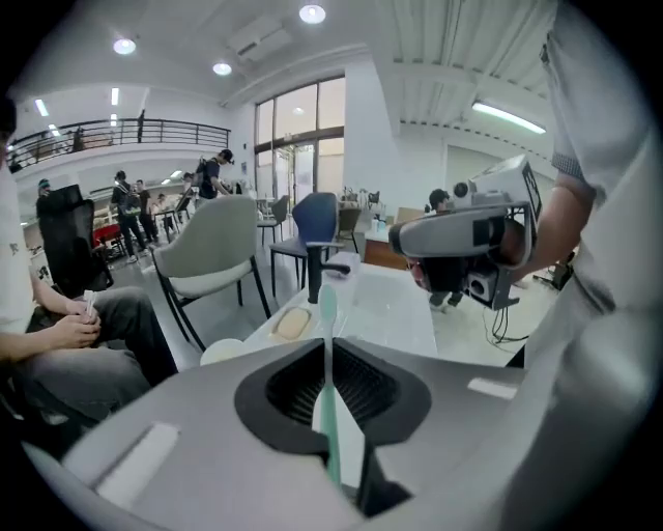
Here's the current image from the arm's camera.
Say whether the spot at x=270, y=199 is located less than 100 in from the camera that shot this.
No
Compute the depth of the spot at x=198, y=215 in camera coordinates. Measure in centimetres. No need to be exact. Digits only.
38
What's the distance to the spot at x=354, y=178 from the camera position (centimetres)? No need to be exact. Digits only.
335
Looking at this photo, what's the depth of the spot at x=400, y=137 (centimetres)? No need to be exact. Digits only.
262
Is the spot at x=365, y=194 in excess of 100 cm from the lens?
Yes
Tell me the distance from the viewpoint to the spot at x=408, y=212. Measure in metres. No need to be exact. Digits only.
3.19
